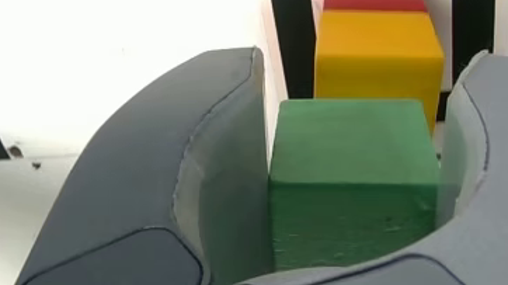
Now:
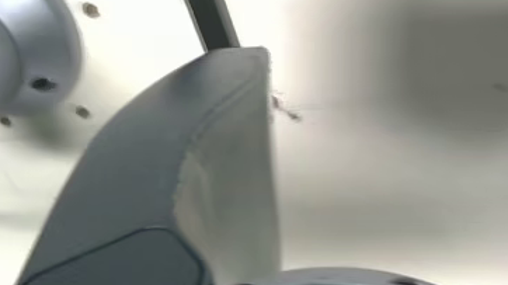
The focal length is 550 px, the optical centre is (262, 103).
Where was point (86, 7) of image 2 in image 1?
out of view
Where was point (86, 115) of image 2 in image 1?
out of view
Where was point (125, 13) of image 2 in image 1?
out of view
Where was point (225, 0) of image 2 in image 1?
out of view
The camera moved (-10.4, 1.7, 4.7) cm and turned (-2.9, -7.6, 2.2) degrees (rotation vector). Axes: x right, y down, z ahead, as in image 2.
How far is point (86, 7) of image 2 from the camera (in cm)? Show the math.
Match in image 1: out of view, so can't triangulate
Estimated depth ~ 27.9 cm
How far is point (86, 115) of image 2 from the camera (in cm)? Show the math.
Match in image 1: out of view, so can't triangulate
Estimated depth ~ 32.2 cm
